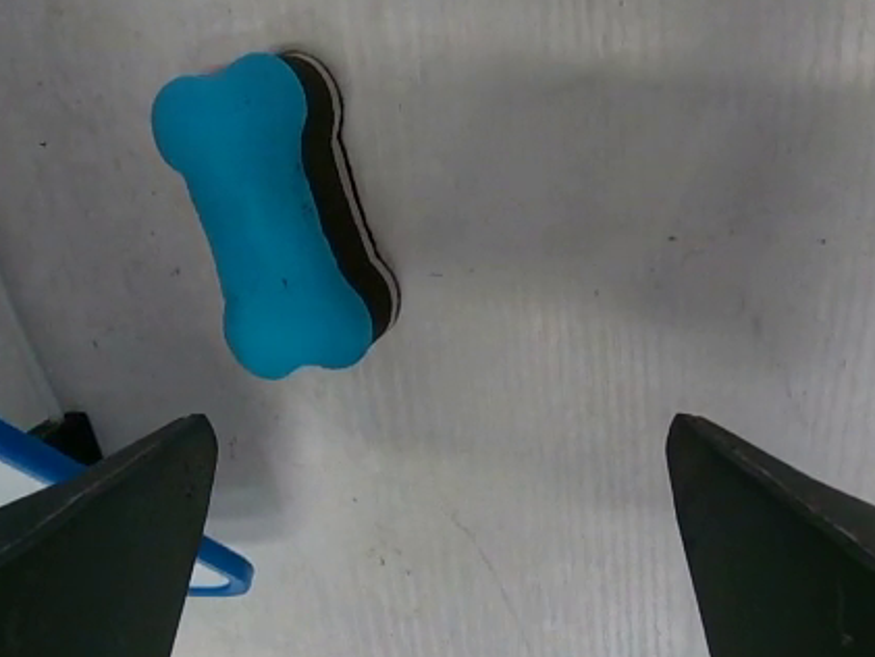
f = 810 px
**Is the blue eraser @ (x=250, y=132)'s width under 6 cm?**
Yes

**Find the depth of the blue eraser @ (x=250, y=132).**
174 mm

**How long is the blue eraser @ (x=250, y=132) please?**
70 mm

